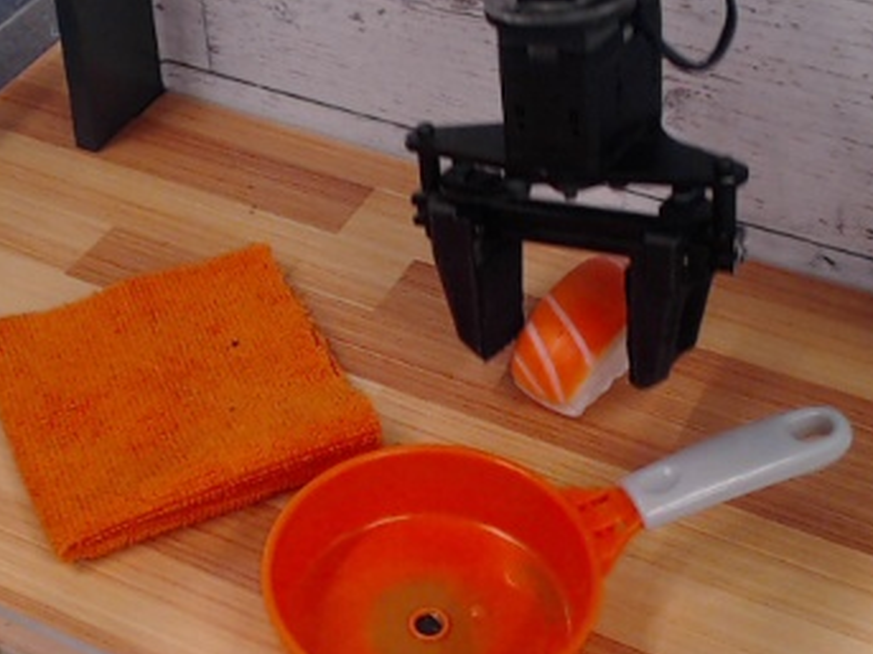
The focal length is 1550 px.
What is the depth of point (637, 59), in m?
0.424
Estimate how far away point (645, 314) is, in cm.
42.8
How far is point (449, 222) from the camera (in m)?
0.447
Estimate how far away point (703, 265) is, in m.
0.420
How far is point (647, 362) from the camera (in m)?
0.437
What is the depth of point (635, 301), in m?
0.427
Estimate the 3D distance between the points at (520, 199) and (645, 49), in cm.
5.5
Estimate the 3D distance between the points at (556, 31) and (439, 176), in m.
0.077
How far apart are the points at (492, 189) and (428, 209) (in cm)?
2.1
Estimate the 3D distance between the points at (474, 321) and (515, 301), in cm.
2.4
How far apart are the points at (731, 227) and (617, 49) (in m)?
0.057
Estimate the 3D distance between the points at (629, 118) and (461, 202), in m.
0.053
